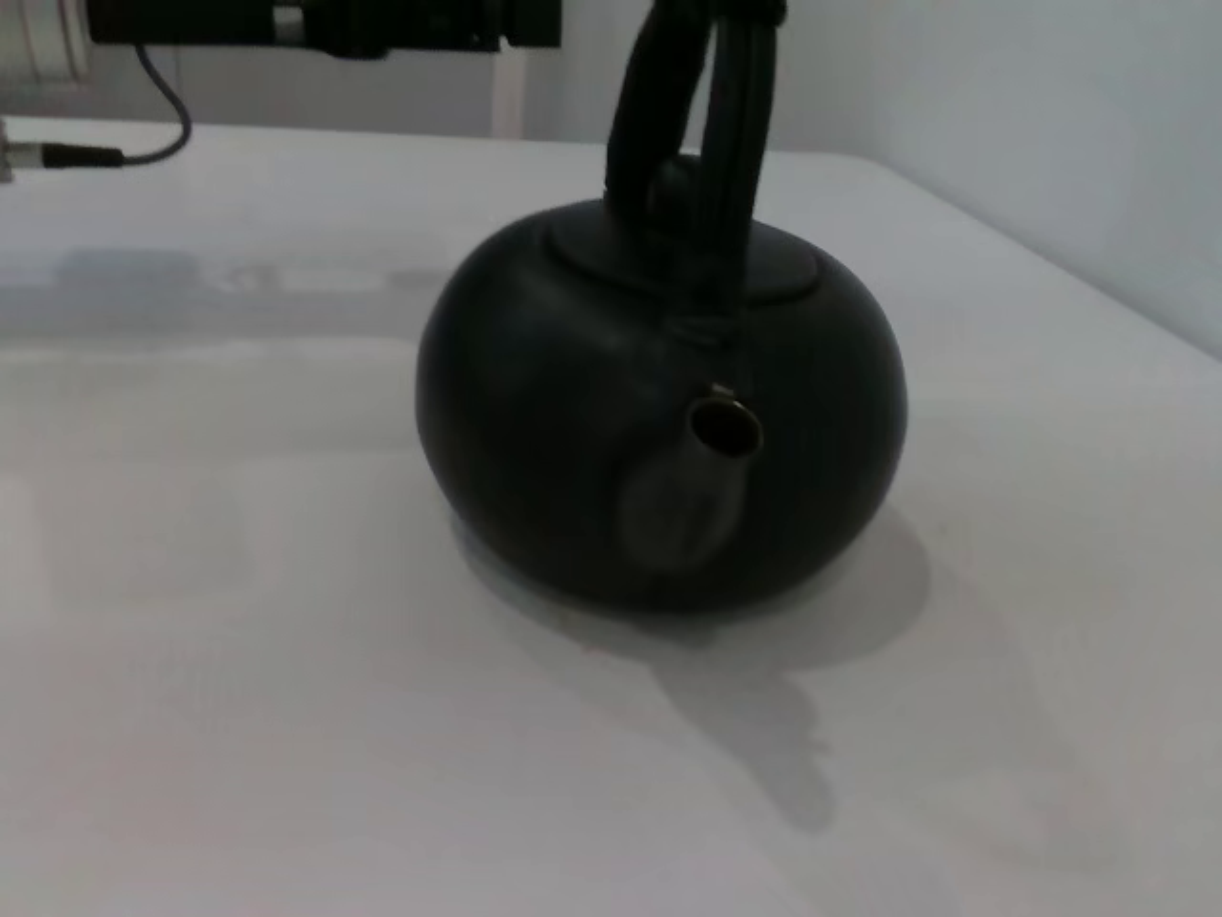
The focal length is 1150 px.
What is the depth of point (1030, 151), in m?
0.635
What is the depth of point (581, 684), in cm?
28.5
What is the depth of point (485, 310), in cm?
28.7
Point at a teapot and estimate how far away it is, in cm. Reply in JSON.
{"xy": [554, 421], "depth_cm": 27.0}
